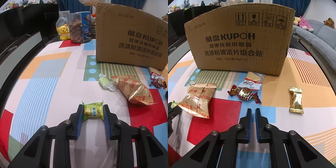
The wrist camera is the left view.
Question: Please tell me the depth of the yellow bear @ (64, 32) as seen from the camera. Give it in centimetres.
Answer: 31.5

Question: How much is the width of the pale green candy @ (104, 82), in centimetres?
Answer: 1.8

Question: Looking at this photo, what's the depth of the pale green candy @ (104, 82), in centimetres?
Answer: 15.5

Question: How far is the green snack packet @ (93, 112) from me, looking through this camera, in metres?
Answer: 0.110

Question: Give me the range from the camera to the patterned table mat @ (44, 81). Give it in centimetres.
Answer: 17.3

